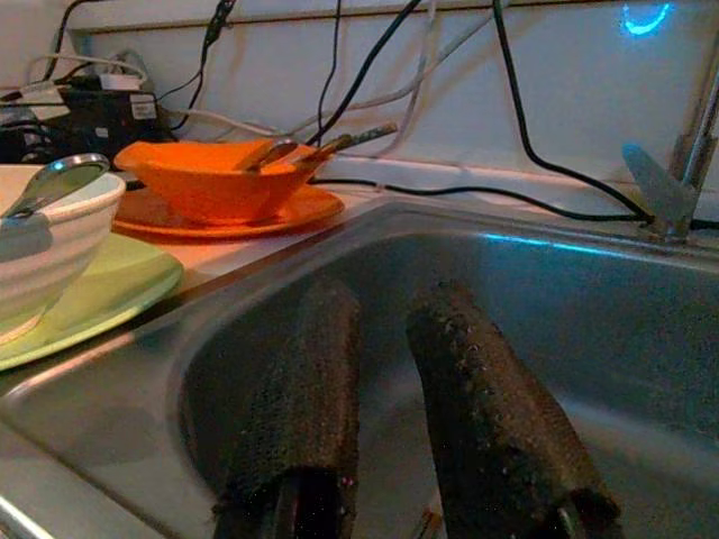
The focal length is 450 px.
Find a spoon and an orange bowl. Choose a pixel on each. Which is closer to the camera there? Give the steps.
Spoon: pixel (65, 174), depth ≈ 18.2 cm
Orange bowl: pixel (193, 174), depth ≈ 32.7 cm
Compare the depths: 18.2 < 32.7
Closer: spoon
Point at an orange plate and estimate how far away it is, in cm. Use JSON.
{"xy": [146, 212], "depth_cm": 40.7}
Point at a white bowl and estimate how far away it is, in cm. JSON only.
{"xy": [48, 247], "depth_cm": 18.2}
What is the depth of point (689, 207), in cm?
34.9
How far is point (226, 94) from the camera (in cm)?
62.5
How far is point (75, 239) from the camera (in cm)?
19.3
